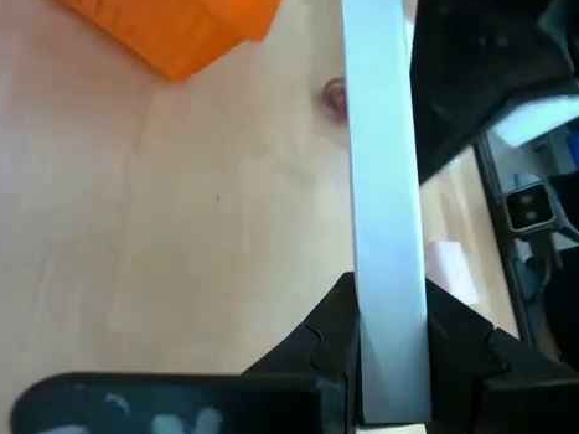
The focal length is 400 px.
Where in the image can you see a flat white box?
(382,181)

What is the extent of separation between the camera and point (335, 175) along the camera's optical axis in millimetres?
250

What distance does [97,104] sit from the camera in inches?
6.58

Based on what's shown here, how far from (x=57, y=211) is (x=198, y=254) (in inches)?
2.03

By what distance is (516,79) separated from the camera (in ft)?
0.435

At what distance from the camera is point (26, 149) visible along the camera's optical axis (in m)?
0.145

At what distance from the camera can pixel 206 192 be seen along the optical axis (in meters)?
0.184

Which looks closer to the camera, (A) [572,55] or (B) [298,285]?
(A) [572,55]

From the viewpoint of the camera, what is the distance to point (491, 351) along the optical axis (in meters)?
0.060

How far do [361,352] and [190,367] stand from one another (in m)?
0.092

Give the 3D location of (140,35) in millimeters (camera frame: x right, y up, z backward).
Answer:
(-63, 77, -178)

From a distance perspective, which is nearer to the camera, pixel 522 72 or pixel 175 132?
pixel 522 72

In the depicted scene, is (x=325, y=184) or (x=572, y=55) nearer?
(x=572, y=55)

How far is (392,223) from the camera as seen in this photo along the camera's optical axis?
83mm

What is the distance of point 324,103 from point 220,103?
87mm

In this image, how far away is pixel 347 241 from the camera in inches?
9.22

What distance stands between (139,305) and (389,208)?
10.3cm

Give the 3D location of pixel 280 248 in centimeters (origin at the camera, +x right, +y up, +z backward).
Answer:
(-0.4, -1.6, -19.9)
